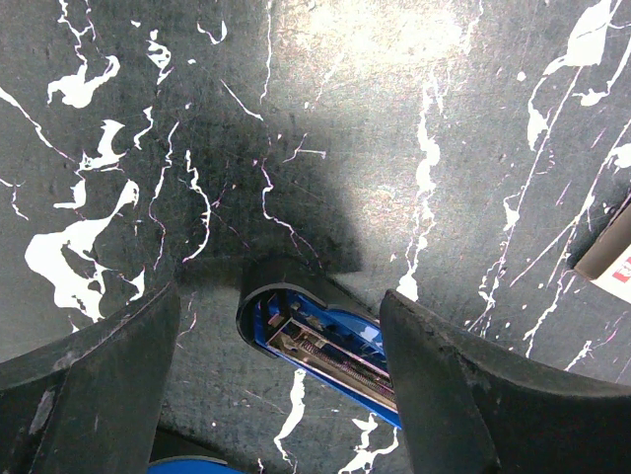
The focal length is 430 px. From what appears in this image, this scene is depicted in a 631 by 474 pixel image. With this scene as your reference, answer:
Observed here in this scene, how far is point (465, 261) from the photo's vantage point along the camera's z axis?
172 millimetres

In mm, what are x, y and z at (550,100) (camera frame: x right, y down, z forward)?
(78, -46, 148)

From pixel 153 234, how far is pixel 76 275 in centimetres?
3.2

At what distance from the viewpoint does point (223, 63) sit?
0.124 meters

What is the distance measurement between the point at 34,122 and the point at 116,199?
1.28 inches

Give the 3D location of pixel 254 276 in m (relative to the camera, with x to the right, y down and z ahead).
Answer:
(-0.021, 0.013, 0.146)

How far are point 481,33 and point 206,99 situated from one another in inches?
3.41

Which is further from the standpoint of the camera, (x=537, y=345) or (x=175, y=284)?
(x=537, y=345)

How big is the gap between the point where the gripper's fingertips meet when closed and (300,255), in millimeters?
17

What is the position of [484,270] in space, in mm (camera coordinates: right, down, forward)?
(67, 13, 175)

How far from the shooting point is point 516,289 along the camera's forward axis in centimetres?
18.3

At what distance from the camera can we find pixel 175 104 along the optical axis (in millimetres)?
126

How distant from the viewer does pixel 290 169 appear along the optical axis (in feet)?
0.466

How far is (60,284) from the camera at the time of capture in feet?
0.474

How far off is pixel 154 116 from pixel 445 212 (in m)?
0.106

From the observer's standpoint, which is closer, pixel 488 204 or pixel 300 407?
pixel 488 204

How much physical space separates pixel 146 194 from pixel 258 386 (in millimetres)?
96

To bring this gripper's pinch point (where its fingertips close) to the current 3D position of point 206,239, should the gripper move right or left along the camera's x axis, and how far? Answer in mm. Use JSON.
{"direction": "left", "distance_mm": 24}

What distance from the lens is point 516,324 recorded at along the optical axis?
7.56 inches

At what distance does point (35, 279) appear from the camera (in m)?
0.142

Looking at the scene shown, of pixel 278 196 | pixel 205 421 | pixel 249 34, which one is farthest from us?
pixel 205 421

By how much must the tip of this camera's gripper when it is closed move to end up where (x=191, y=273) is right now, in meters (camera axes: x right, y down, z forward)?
(-0.031, -0.006, 0.004)

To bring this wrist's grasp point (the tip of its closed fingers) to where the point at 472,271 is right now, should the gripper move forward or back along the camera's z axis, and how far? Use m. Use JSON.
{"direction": "forward", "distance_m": 0.026}

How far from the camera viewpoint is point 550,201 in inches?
6.56

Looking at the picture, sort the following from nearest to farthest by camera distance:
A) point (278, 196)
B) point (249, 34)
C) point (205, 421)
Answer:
point (249, 34), point (278, 196), point (205, 421)

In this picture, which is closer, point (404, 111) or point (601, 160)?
point (404, 111)

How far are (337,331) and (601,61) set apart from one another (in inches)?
4.86
